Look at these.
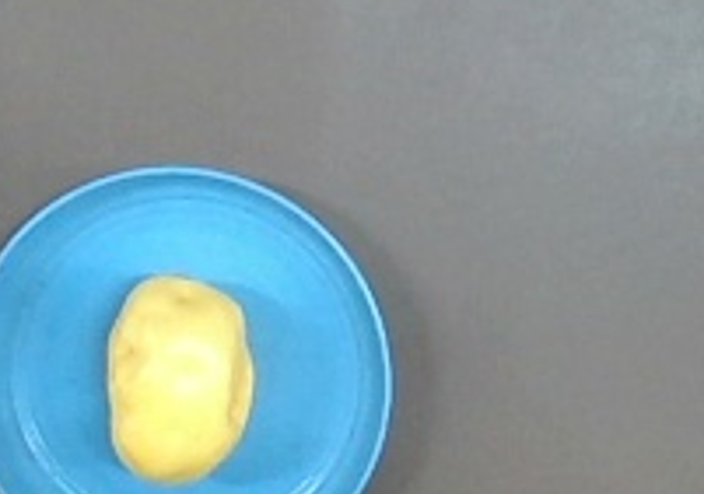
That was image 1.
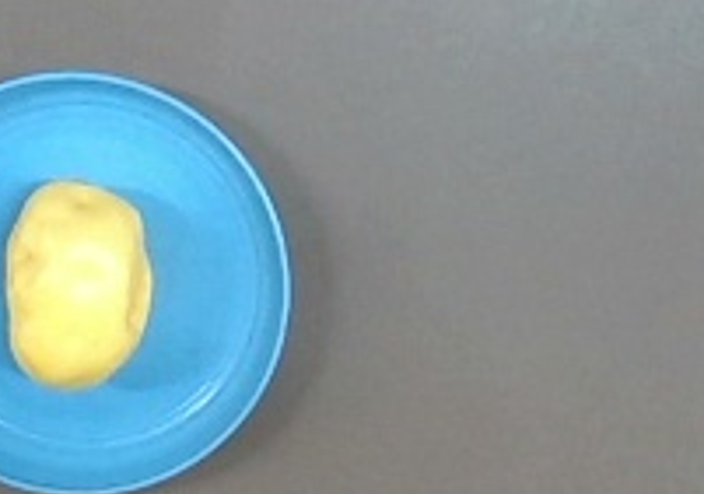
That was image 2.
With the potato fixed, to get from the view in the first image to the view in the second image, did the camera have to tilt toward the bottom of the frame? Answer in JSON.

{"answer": "yes"}

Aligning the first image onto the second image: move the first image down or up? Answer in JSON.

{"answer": "up"}

